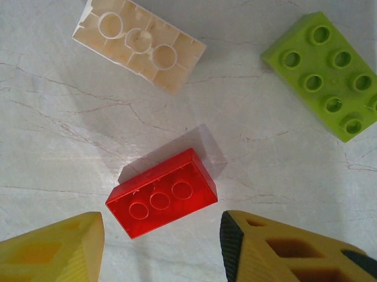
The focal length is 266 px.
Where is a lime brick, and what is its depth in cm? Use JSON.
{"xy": [323, 75], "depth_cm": 13.3}
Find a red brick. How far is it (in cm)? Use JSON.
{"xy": [161, 194], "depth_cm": 16.4}
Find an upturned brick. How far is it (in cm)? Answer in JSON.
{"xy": [139, 36], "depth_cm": 13.9}
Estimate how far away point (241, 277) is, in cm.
7.3
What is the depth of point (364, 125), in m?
0.13
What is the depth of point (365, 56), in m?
0.14
